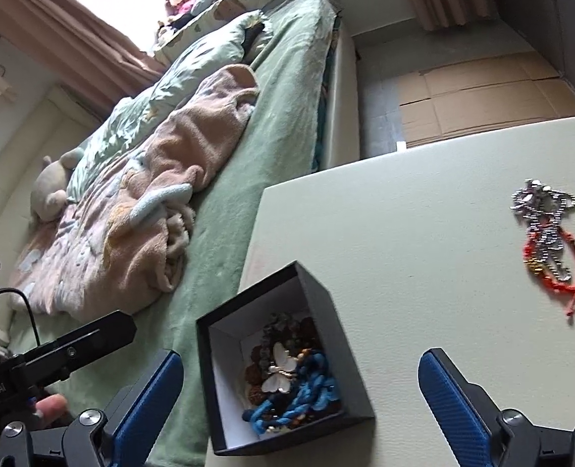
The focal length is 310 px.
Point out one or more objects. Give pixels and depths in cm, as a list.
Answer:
- box [330, 341]: 18.7 cm

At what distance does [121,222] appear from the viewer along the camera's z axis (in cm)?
40.2

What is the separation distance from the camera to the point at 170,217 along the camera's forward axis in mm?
433

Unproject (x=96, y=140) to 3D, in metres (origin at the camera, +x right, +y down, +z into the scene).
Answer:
(-0.950, -0.489, 1.293)

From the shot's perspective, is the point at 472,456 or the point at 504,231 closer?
the point at 472,456

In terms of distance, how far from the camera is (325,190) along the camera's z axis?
1.097 ft

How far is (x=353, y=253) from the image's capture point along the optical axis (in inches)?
10.65

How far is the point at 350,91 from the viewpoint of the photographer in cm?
96.3

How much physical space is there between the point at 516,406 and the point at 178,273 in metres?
0.400

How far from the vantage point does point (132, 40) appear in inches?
60.64

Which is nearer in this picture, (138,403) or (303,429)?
(138,403)

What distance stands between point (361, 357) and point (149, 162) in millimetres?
486

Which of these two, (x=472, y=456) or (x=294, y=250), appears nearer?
(x=472, y=456)

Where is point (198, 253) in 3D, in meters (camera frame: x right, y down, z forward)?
(-0.118, 0.025, 0.403)

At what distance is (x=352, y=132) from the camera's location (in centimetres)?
85.0

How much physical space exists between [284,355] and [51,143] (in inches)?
96.68

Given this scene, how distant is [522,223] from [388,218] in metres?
0.121

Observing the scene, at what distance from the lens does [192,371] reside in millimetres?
293
